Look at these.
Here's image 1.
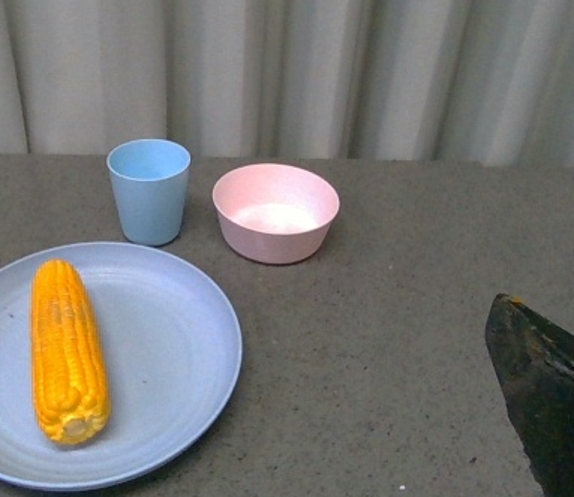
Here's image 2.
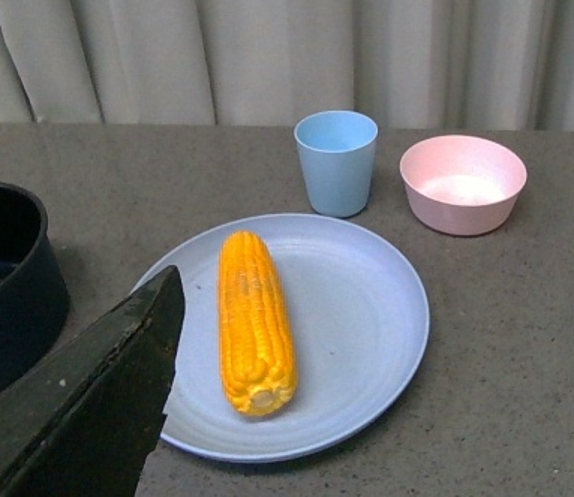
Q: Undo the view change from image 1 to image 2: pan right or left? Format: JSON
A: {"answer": "right"}
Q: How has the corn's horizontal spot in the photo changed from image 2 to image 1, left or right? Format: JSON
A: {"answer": "left"}
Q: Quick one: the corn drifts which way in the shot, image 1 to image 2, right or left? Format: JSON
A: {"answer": "right"}
